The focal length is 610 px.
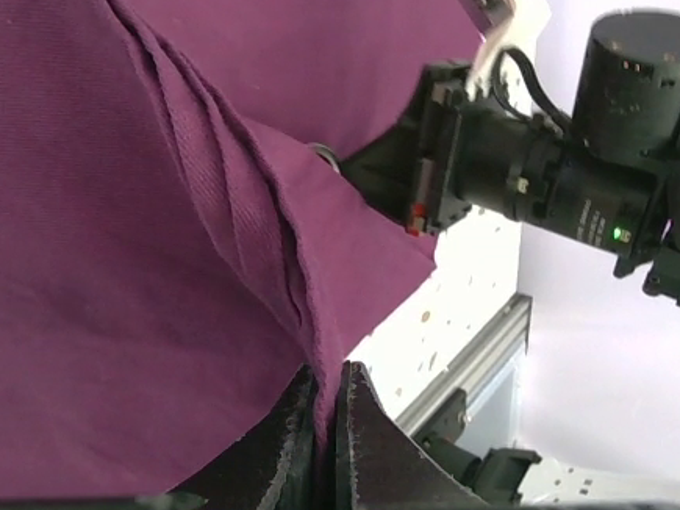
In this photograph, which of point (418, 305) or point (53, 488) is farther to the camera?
point (418, 305)

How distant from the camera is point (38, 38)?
174 mm

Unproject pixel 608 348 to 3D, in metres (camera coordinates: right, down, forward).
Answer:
(0.360, 0.124, 0.793)

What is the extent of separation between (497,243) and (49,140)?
23.49 inches

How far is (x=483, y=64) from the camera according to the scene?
331mm

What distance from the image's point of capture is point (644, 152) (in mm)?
280

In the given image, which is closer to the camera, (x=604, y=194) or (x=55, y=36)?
(x=55, y=36)

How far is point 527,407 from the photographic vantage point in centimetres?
92.2

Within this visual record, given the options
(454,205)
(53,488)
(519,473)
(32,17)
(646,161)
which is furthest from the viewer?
(519,473)

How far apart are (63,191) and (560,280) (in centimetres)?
71.1

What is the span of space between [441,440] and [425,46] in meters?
0.420

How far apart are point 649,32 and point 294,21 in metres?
0.200

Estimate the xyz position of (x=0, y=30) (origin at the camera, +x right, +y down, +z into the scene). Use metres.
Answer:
(-0.095, -0.063, 0.175)

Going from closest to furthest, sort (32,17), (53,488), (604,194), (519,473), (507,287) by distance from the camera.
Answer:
(32,17), (53,488), (604,194), (519,473), (507,287)

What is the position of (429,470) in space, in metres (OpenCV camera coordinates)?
(0.012, 0.029, 0.080)

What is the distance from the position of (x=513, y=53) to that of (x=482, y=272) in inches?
16.03

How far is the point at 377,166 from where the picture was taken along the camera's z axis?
0.397 metres

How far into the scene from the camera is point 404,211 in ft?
1.259

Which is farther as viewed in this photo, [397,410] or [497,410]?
[497,410]

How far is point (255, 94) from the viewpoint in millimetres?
359

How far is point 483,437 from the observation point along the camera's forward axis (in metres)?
0.837

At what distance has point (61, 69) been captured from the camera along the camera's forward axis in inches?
6.97

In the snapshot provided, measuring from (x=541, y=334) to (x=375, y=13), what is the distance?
574mm
